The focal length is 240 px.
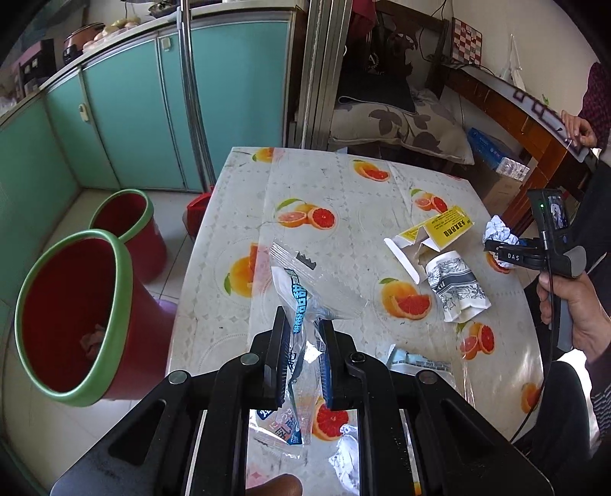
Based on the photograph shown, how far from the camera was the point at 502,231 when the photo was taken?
29.1cm

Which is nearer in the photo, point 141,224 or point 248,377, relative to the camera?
point 248,377

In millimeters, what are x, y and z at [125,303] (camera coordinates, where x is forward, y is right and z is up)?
(188, -180, -53)

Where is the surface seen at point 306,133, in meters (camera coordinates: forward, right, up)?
(0.454, 0.011, 0.249)

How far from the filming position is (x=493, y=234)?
30.0 cm

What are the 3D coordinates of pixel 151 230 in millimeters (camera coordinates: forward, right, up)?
(606, -453, 62)

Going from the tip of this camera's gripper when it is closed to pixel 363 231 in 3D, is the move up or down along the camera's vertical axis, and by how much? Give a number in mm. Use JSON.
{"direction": "up", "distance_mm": 63}

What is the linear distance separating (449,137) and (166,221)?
43.26 inches

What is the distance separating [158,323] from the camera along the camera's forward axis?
297mm

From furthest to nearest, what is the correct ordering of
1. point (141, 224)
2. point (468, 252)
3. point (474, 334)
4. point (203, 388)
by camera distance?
point (141, 224)
point (468, 252)
point (474, 334)
point (203, 388)

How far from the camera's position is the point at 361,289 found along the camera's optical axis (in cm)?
26.4

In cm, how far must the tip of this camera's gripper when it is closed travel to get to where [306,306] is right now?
2.6

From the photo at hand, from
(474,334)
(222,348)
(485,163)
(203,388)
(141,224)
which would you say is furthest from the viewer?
(485,163)

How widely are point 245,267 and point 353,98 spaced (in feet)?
2.10

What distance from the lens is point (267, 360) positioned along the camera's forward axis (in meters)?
0.07

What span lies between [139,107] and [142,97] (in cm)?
4.5

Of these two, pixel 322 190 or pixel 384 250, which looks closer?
pixel 384 250

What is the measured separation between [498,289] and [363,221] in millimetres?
261

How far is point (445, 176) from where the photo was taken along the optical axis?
43.7cm

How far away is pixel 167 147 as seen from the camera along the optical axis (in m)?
0.74

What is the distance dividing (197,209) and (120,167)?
588 mm

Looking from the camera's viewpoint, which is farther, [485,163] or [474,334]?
[485,163]

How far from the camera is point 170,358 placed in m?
0.20

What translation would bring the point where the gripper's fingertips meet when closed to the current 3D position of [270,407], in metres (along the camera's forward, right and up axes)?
(-0.069, -0.009, -0.015)

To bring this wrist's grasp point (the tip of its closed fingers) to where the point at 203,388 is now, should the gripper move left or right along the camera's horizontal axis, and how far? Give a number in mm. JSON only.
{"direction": "left", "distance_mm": 33}

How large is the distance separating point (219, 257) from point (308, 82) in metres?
0.36

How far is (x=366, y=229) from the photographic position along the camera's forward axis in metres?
0.32
